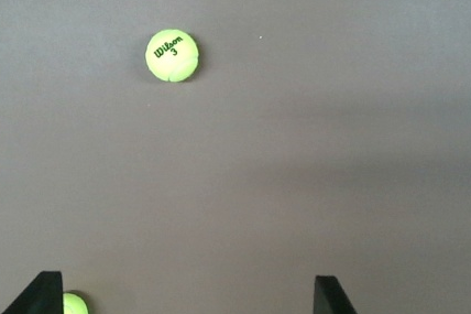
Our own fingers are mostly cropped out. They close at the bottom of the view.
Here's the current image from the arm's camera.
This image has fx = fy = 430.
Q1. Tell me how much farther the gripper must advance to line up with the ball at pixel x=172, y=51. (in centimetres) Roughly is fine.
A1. 38 centimetres

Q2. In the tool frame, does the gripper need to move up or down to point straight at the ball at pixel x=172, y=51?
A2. up

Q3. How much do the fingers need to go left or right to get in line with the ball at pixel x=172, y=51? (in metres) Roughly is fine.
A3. 0.05 metres to the left

